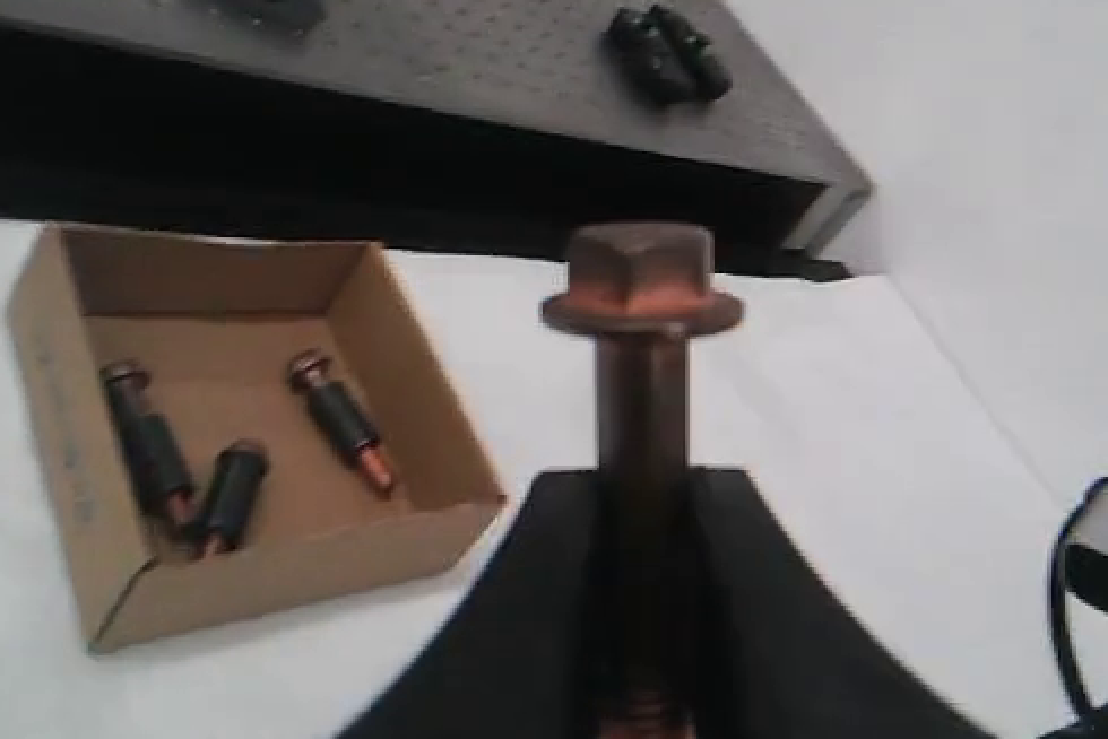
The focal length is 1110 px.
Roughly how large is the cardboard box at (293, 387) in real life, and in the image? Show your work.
Physical size ~ 15.4 cm
Edge pixels: (37, 448), (433, 355)
Apparent size = sqrt((433 - 37)**2 + (448 - 355)**2) = 407 px
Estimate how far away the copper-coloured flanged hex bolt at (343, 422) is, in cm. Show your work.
Physical size ~ 7.3 cm
Edge pixels: (297, 354), (391, 493)
Apparent size = sqrt((391 - 297)**2 + (493 - 354)**2) = 168 px
Depth = focal length * physical size / apparent size = 1110 * 7.3 / 168 = 48.2 cm
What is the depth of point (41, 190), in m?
0.519
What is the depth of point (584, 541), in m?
0.098
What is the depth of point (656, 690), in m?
0.112
